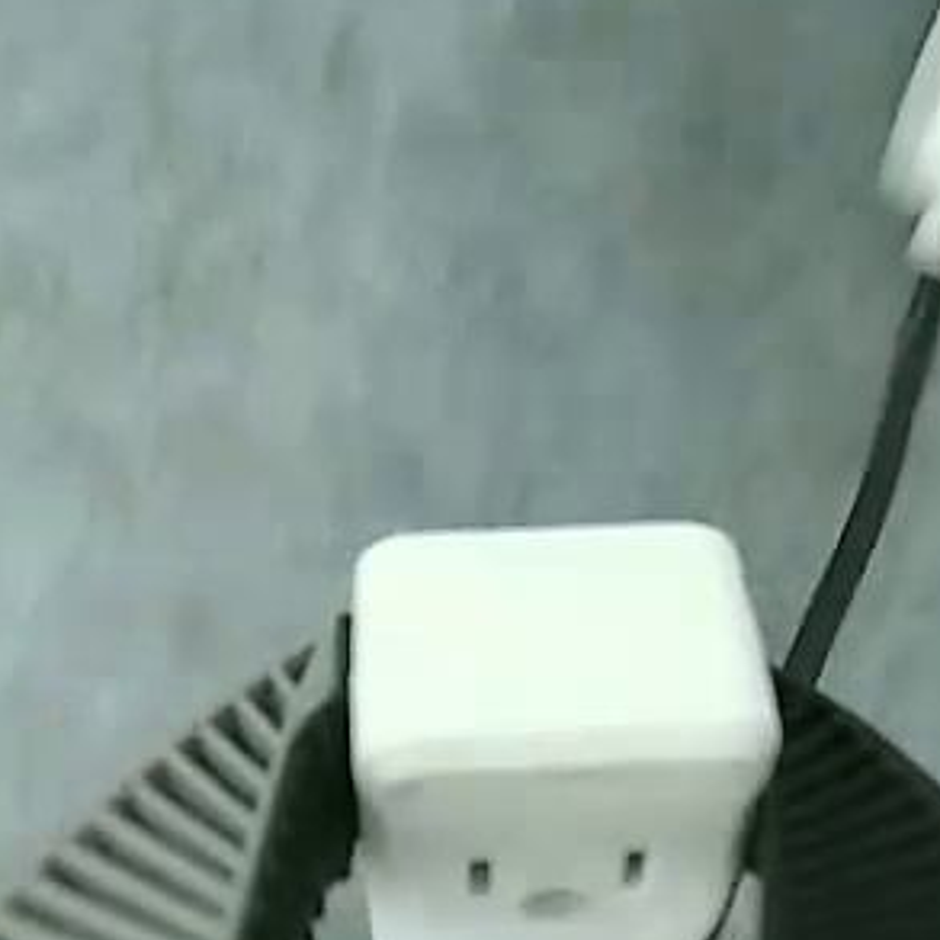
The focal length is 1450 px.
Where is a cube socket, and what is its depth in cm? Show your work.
Location: (553, 755)
Edges: (355, 777), (775, 757)
Apparent size = √((775 - 355)² + (777 - 757)²) = 420 px
True size ≈ 3.1 cm
Depth = focal length · true size / apparent size = 1450 · 3.1 / 420 = 10.7 cm
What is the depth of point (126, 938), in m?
0.086
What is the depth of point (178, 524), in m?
0.220
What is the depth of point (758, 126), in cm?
21.5
